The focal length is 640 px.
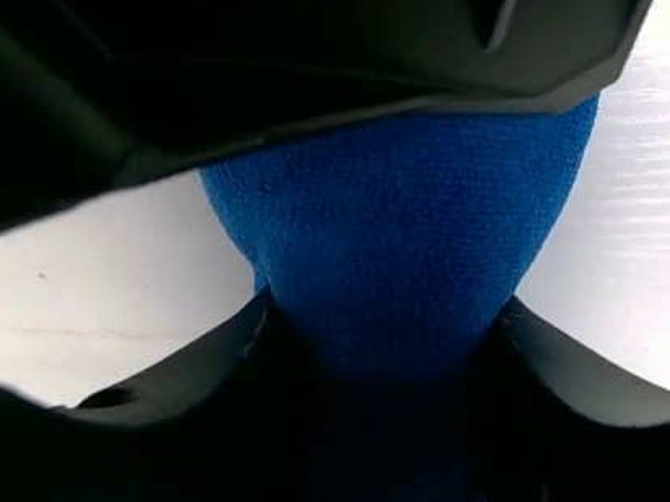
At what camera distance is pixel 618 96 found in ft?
0.43

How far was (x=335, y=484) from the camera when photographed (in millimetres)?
120

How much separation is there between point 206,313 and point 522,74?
5.31 inches

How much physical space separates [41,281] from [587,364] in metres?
0.16

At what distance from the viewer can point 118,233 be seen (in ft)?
0.60

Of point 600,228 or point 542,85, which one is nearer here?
point 542,85

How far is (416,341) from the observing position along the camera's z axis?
0.334ft

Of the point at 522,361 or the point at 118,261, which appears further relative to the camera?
the point at 118,261

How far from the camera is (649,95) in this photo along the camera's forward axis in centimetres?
13.0

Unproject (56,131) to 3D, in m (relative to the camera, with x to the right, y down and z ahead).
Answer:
(-0.017, -0.008, 0.041)

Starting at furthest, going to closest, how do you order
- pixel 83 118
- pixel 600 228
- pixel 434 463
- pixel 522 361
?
pixel 600 228 > pixel 434 463 > pixel 522 361 > pixel 83 118

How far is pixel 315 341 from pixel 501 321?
1.25 inches

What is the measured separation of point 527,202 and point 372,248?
23 mm

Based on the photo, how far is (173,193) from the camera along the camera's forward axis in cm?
17.2

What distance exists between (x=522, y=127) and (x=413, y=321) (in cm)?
3.5

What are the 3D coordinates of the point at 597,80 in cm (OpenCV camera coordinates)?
(3.5, -2.3, 8.3)

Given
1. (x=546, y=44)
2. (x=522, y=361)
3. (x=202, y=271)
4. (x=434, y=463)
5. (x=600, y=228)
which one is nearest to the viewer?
(x=546, y=44)

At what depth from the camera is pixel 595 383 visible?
82 mm

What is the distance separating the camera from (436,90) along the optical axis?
66 millimetres

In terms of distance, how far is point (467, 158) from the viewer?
81 millimetres

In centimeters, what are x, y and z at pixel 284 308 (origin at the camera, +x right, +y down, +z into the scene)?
(-0.8, 0.9, 10.5)

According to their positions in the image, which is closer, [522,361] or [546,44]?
[546,44]

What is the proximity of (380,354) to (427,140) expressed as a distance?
39 mm
